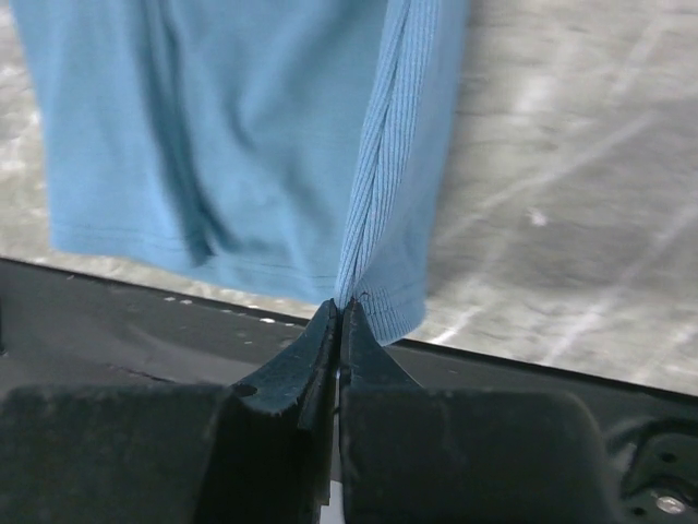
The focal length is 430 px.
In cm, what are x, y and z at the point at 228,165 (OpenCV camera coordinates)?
(-6.3, -4.6, 20.8)

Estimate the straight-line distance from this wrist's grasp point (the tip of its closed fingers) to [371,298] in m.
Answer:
0.016

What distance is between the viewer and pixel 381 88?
0.140 meters

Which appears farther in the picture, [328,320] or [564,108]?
[564,108]

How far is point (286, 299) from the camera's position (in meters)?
0.233

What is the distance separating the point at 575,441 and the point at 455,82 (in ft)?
0.501

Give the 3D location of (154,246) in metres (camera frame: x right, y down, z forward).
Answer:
(-0.106, -0.007, 0.222)

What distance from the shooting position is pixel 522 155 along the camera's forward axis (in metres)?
0.170

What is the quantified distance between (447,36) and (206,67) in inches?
4.26

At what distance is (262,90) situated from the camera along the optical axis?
0.188 m

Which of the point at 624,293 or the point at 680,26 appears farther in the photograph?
the point at 624,293

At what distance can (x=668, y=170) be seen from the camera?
0.159 m

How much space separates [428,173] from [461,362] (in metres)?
0.106

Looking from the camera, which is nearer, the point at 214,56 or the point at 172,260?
the point at 214,56

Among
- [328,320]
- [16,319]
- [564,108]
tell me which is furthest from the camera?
[16,319]

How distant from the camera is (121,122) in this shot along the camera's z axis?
0.677ft

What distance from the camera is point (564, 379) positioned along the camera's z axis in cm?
20.7

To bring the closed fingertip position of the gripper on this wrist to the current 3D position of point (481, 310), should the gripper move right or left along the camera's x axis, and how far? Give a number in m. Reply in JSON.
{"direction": "right", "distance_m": 0.064}

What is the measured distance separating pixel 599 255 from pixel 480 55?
0.095m

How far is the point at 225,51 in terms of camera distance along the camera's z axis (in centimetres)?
18.5

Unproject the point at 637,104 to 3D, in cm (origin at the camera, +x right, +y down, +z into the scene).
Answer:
(10.1, -5.6, 15.3)

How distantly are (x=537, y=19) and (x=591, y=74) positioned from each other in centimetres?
2.8

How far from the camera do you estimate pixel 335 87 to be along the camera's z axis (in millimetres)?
179

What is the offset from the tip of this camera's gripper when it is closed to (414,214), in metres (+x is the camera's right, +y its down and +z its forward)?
(0.027, -0.036, 0.014)

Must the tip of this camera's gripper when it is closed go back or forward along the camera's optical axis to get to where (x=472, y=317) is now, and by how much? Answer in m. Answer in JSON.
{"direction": "forward", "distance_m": 0.058}

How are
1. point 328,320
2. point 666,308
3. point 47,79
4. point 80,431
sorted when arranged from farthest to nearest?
1. point 47,79
2. point 666,308
3. point 328,320
4. point 80,431

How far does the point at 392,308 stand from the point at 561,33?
0.117m
